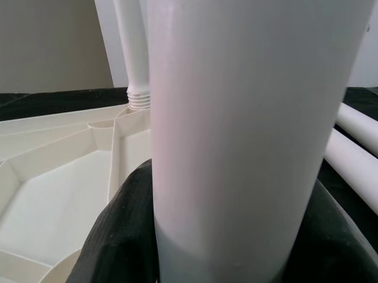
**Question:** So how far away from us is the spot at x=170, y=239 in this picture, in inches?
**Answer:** 2.3 inches

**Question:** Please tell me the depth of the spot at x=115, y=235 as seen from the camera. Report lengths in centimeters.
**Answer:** 5.5 centimeters

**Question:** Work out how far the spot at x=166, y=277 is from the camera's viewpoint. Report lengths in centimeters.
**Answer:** 6.4 centimeters

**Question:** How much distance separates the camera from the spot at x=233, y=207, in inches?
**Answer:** 2.1 inches

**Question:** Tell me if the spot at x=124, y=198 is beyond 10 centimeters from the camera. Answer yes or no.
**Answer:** no

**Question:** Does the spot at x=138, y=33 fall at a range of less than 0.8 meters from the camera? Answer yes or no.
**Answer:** yes

